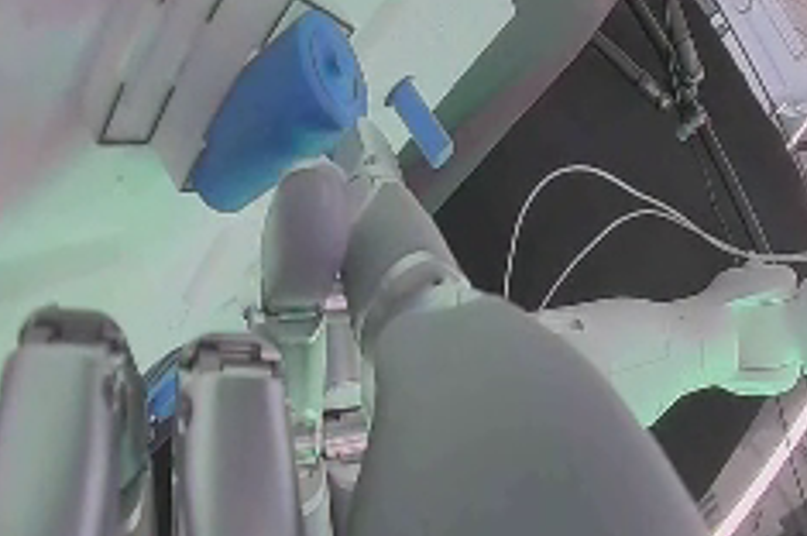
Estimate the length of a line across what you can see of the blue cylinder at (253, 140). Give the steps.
True span ≈ 6.2 cm
Edges: (199, 195), (349, 45)
Span in pixels = √((349 − 199)² + (195 − 45)²) = 212 px
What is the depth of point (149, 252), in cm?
18.3
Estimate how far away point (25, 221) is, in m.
0.11
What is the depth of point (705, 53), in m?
1.20
